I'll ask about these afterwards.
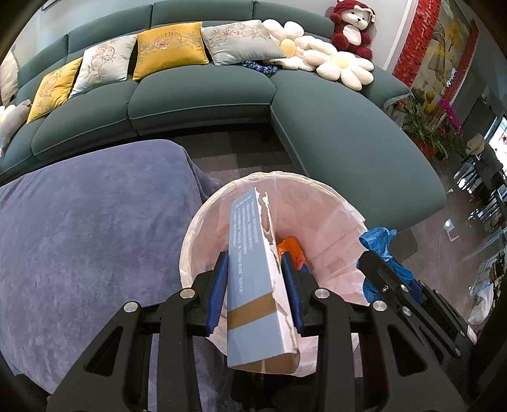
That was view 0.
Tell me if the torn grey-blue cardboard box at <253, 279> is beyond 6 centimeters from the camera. yes
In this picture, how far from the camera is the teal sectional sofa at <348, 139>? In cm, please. 60.8
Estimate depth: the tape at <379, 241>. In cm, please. 13.1
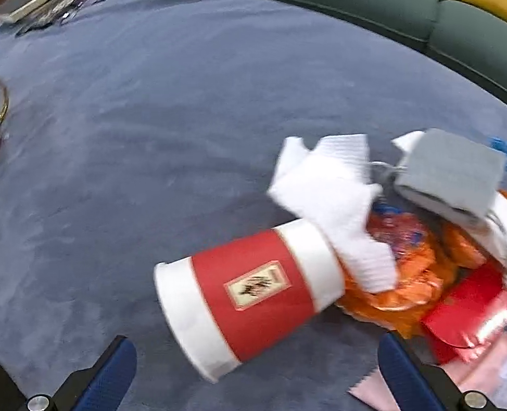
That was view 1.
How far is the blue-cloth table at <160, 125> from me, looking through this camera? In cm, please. 29.1
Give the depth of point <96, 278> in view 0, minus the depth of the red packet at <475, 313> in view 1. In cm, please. 4.4
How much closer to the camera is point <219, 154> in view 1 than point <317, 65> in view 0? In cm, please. 71.7
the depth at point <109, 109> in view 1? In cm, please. 30.6
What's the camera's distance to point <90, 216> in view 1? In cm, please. 23.8
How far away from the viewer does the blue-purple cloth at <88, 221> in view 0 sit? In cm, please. 27.0
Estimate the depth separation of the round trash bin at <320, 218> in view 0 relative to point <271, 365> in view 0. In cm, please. 23.8
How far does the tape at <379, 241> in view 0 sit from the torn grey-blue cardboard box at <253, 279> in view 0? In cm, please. 10.7
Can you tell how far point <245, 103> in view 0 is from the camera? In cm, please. 81.2
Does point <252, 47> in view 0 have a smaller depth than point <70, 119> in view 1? no
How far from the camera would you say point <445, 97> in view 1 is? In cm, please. 34.3
